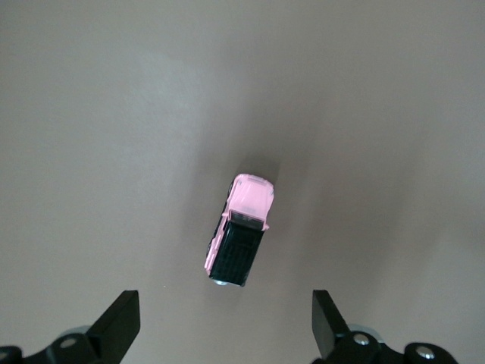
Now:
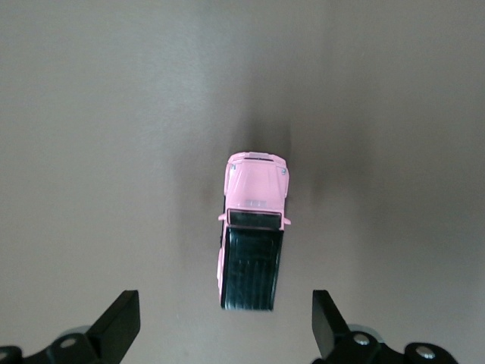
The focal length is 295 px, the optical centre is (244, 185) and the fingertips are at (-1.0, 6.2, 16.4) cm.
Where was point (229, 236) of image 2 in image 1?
[228, 228]
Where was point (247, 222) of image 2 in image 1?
[241, 221]
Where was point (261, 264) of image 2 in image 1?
[245, 251]
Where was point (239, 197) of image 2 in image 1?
[239, 203]
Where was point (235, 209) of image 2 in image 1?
[234, 211]
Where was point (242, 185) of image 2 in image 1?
[243, 196]
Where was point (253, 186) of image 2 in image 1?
[249, 198]
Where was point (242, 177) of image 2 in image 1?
[243, 191]
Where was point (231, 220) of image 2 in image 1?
[231, 217]
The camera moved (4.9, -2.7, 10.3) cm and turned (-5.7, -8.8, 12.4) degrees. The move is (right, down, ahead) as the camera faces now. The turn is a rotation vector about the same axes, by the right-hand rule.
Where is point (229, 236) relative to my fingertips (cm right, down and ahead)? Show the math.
Same point in image 1: (228, 228)
Lens distortion: small
Corrected for the turn = (228, 228) rotated by (5.7, 8.8, -12.4) degrees = (279, 196)
Disparity in x = 279 − 229 = 50 px
Pixels from centre = 279 − 244 = 35 px
Depth = (focal length × move right − pixels from centre × move ahead) / disparity = (295 × 4.9 − 35 × 10.3) / 50 = (1445.5 − 360.5) / 50 = 1085 / 50 = 21.7 cm
Right of the camera = (x − centre x) × depth / focal length = (229 − 244) × 21.7 / 295 = -1.1 cm
Down from the camera = (y − centre y) × depth / focal length = (236 − 185) × 21.7 / 295 = 3.8 cm
From the fingertips = (right, down, depth) − fingertips = (-1.1, 3.8, 21.7) − (-1.0, 6.2, 16.4) = (-0.1, -2.4, 5.3) cm
Would closing now pinch that exact spot? no
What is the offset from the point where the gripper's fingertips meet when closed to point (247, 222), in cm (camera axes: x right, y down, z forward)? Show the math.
Same point in image 1: (241, 221)
Lens distortion: small
Corrected for the turn = (241, 221) rotated by (5.7, 8.8, -12.4) degrees = (291, 187)
Disparity in x = 291 − 247 = 44 px
Pixels from centre = 291 − 244 = 47 px
Depth = (focal length × move right − pixels from centre × move ahead) / disparity = (295 × 4.9 − 47 × 10.3) / 44 = (1445.5 − 484.1) / 44 = 961.4 / 44 = 21.8 cm
Right of the camera = (x − centre x) × depth / focal length = (247 − 244) × 21.8 / 295 = 0.2 cm
Down from the camera = (y − centre y) × depth / focal length = (222 − 185) × 21.8 / 295 = 2.7 cm
From the fingertips = (right, down, depth) − fingertips = (0.2, 2.7, 21.8) − (-1.0, 6.2, 16.4) = (1.2, -3.5, 5.4) cm
Would closing now pinch that exact spot? no
